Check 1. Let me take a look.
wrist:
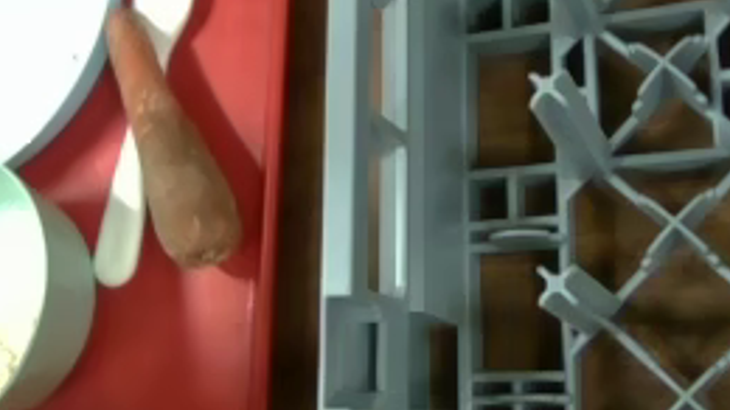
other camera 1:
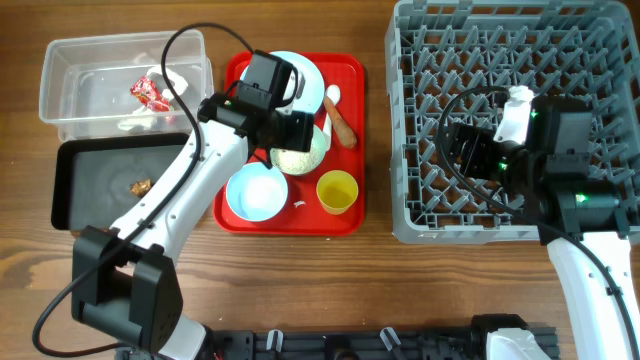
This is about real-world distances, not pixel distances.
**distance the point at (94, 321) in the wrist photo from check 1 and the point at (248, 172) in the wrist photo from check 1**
3.7 inches.

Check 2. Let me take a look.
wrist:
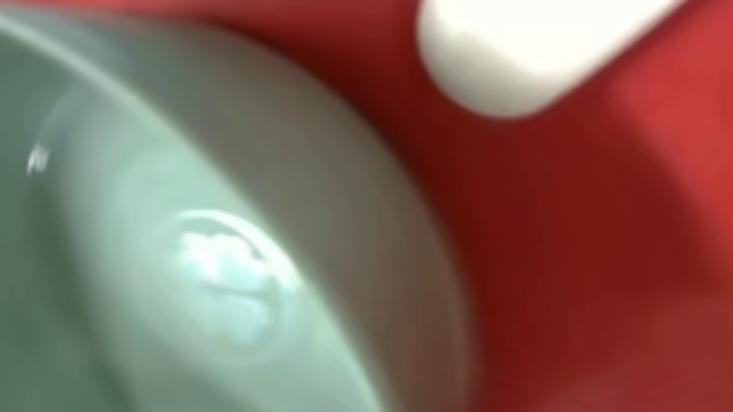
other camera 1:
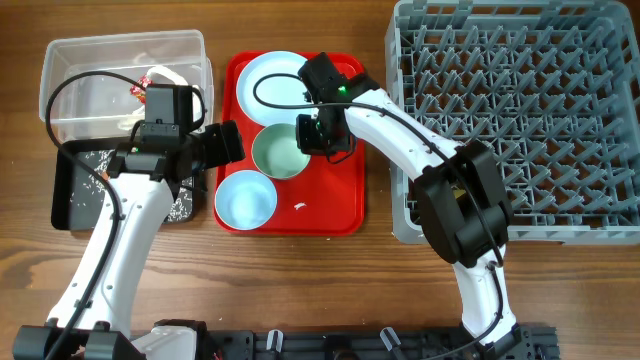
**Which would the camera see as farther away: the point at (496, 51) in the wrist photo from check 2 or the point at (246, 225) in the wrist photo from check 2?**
The point at (246, 225) in the wrist photo from check 2.

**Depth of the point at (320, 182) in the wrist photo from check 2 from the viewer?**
4.0 inches.

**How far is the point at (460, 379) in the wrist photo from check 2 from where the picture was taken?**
4.8 inches.

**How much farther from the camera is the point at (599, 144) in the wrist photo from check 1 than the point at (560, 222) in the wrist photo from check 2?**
7.0 inches.

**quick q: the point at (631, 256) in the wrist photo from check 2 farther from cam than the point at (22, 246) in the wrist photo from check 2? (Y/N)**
N.

